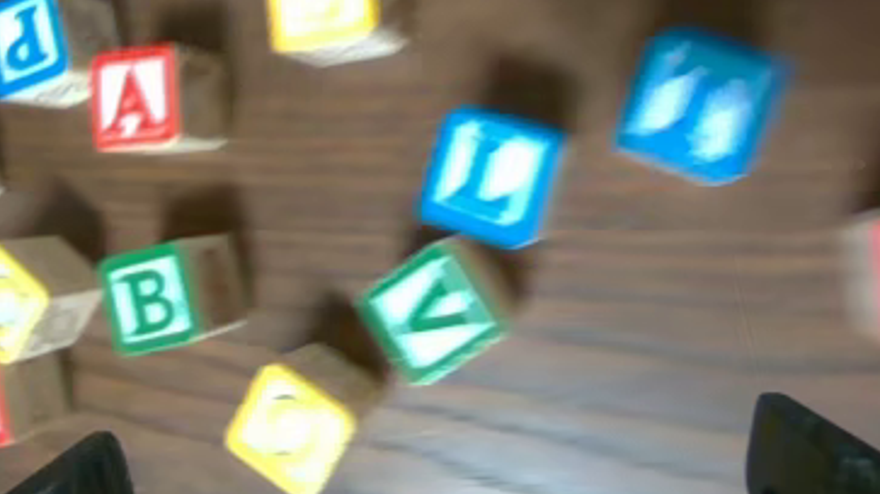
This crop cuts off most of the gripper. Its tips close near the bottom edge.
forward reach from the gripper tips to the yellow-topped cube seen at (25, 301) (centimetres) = 14
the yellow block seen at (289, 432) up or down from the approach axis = down
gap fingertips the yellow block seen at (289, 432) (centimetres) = 14
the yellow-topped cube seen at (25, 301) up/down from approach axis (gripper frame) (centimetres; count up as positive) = -6
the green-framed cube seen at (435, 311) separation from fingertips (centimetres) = 11
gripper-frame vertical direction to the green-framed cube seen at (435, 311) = down
